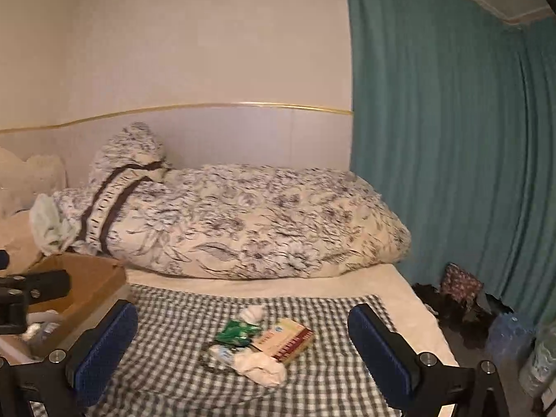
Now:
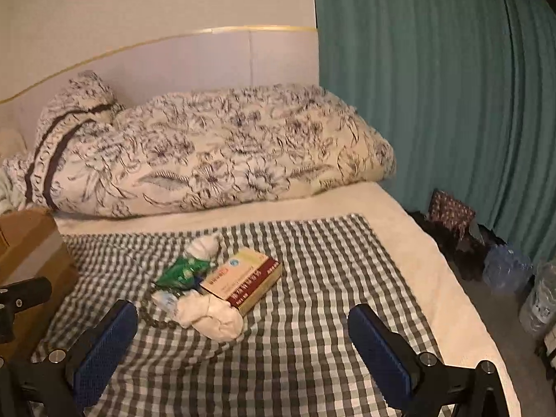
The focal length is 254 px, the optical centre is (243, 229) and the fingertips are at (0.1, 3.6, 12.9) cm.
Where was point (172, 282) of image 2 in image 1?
[230, 340]
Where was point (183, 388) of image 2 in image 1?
out of view
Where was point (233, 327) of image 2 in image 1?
[278, 376]
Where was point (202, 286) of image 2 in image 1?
[253, 345]
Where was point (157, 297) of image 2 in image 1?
[214, 350]
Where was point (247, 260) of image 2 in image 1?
[288, 328]
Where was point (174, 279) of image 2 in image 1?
[232, 337]
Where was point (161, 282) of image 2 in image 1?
[221, 338]
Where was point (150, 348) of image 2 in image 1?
[208, 388]
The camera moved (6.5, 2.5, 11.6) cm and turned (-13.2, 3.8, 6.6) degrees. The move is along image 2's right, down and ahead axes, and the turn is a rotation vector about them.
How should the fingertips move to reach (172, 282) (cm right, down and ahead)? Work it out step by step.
In image 1: (230, 340)
Lens distortion: too large to triangulate
Depth by eye ≈ 34.8 cm
Right of the camera ≈ -10.2 cm
Down from the camera ≈ 7.5 cm
Offset = (right, down, depth) - fingertips = (-10.2, 7.5, 34.8) - (0.1, 3.6, 12.9) = (-10.3, 3.9, 21.9) cm
Between the fingers? no
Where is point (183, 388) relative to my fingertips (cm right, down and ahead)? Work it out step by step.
In image 1: out of view, so can't triangulate
Depth by eye ≈ 24.2 cm
Right of the camera ≈ -6.8 cm
Down from the camera ≈ 18.0 cm
Offset = (right, down, depth) - fingertips = (-6.8, 18.0, 24.2) - (0.1, 3.6, 12.9) = (-6.9, 14.4, 11.3) cm
Between the fingers? no
